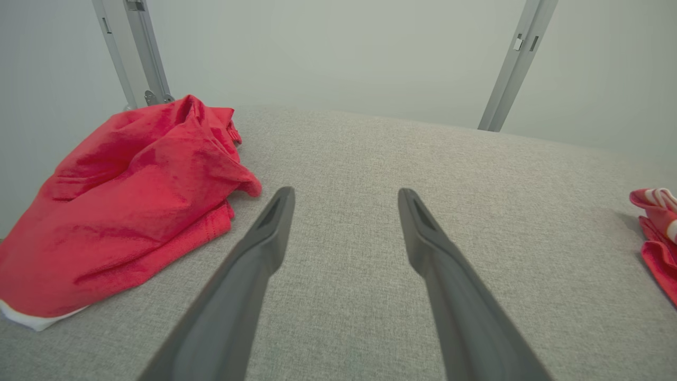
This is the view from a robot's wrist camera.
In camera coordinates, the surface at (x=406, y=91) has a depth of 28 in.
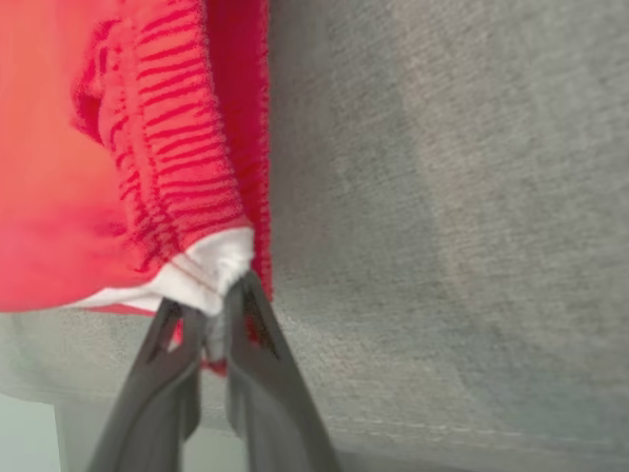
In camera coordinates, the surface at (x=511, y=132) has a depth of 4 in.
